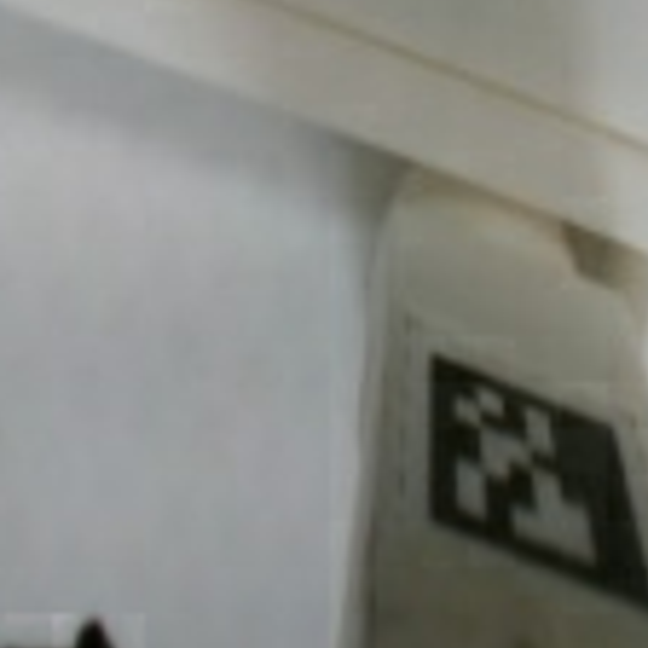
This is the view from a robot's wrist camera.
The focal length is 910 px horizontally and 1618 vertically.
Looking at this photo, is the surface at (x=54, y=338) or the surface at (x=442, y=251) farther from where the picture was taken?
The surface at (x=54, y=338) is more distant.
Can you tell how far the surface at (x=529, y=95) is from the camera?
Looks like 4.4 in.
Let me check the distance from the surface at (x=309, y=286) to the surface at (x=517, y=338).
My estimate is 2.1 in.
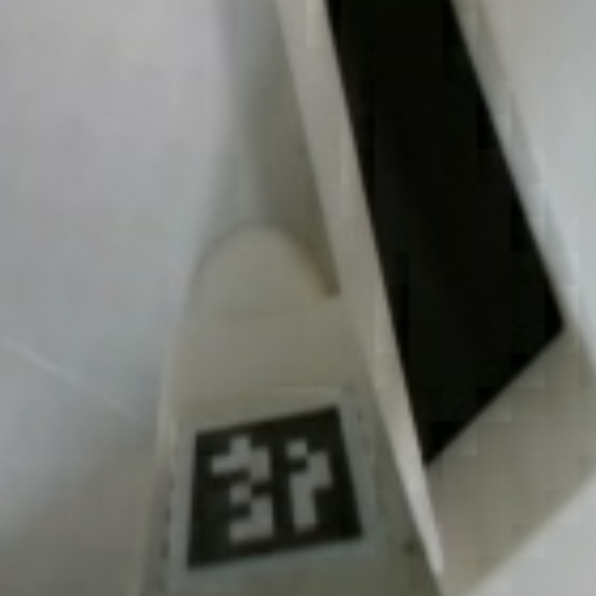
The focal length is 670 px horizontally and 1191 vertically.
Looking at this photo, is the surface at (x=521, y=189) or the surface at (x=436, y=283) farther from where the picture was taken?
The surface at (x=436, y=283) is more distant.
Can you tell how far the surface at (x=65, y=483) is from the camera?
Looks like 5.3 in.
Let me check the distance from the surface at (x=363, y=270) to the surface at (x=381, y=117).
My estimate is 1.0 in.
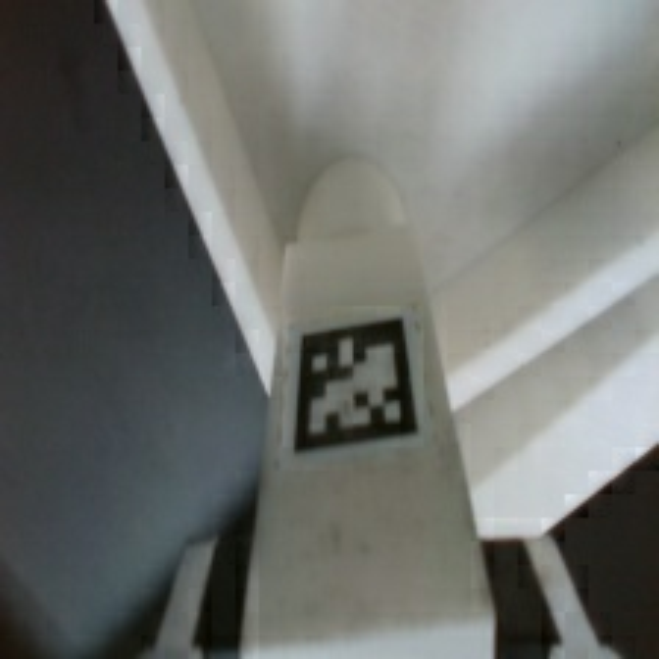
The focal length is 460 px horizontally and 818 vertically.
Looking at this photo, is the surface at (x=463, y=145) or the surface at (x=25, y=448) farther from where the picture was taken?
The surface at (x=25, y=448) is more distant.
Can you tell how far the surface at (x=598, y=230) is from the camera?
Looks like 4.8 in.
Let me check the distance from the surface at (x=266, y=263) to the surface at (x=463, y=145).
My estimate is 2.3 in.
